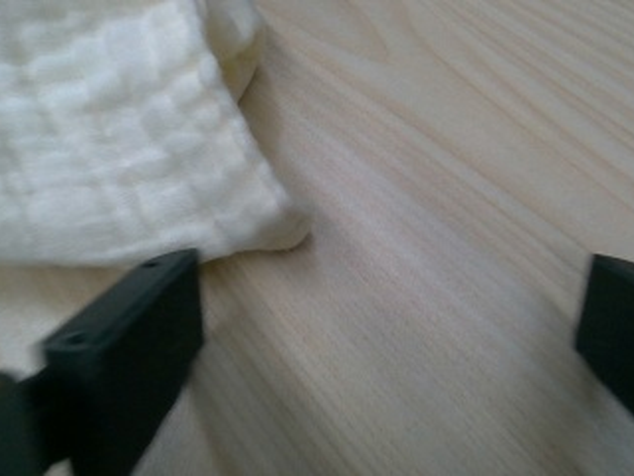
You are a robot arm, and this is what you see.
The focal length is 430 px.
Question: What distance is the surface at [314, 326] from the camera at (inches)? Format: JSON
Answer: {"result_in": 4.0}

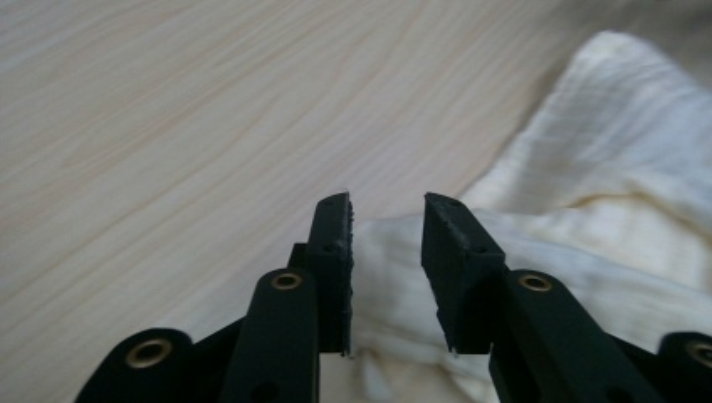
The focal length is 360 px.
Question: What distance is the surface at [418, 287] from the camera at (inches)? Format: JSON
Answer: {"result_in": 6.0}

